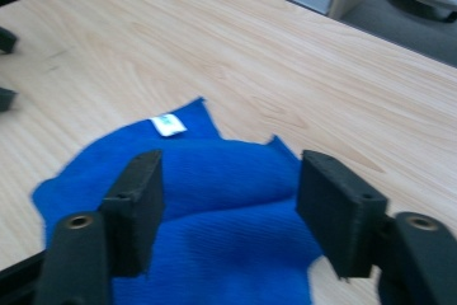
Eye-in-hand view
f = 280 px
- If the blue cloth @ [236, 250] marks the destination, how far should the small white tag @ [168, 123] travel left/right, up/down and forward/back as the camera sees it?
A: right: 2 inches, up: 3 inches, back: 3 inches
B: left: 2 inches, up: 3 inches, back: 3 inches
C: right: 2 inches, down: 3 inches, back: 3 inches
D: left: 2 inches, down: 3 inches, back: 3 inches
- C
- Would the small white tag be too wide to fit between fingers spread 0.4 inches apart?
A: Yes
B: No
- A
